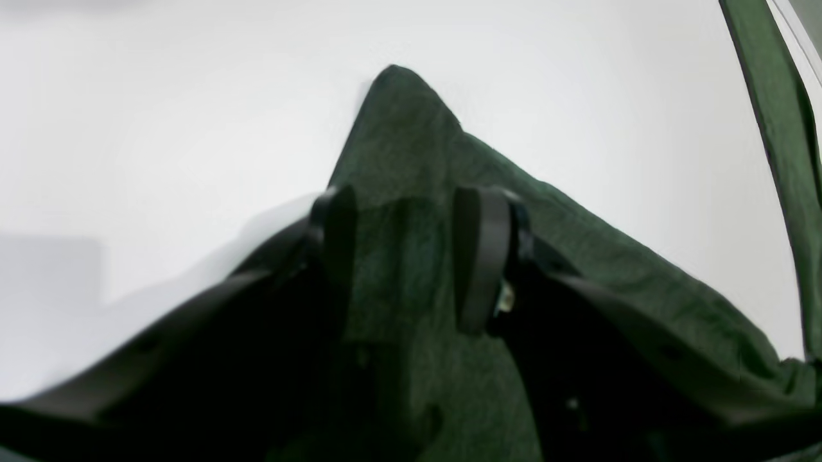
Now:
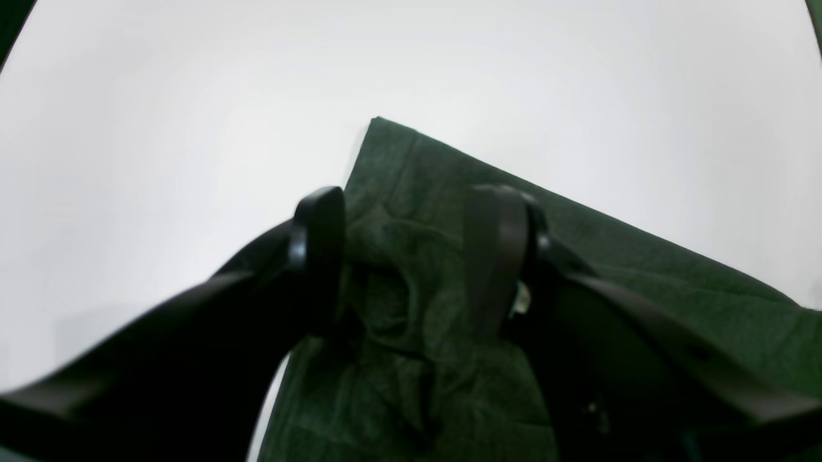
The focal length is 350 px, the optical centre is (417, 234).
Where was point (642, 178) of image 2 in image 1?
out of view
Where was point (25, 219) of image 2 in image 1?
out of view
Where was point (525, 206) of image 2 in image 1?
on the gripper
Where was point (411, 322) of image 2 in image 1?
moved
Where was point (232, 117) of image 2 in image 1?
out of view
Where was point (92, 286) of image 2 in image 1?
out of view
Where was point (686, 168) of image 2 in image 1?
out of view
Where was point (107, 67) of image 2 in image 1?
out of view
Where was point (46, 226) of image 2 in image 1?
out of view
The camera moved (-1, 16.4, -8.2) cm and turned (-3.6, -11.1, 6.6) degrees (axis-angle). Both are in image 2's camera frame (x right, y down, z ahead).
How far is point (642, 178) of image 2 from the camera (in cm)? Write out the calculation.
Same point in image 1: out of view, so can't triangulate
Estimated depth ≈ 20.6 cm
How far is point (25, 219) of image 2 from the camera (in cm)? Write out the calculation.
Same point in image 1: out of view, so can't triangulate
Estimated depth ≈ 13.8 cm
